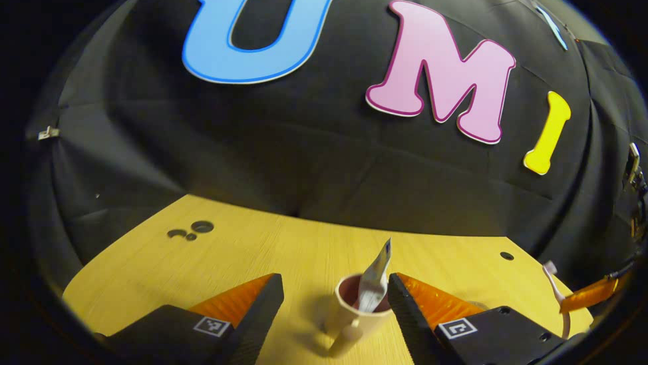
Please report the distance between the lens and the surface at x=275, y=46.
~305 mm.
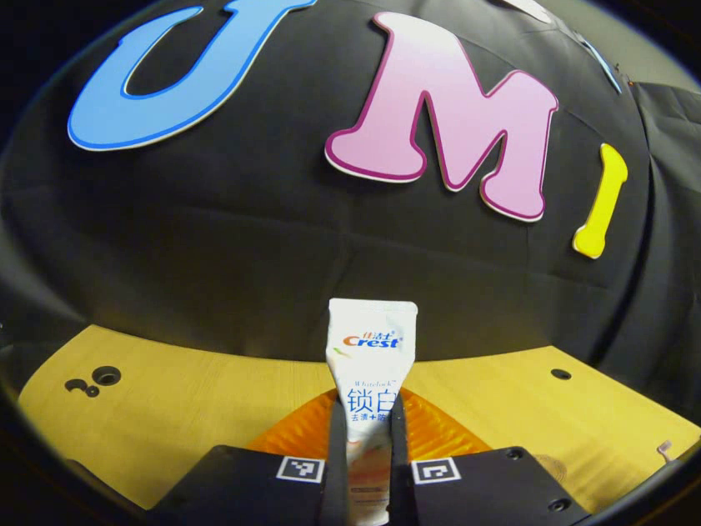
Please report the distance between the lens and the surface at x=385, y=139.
~261 mm.
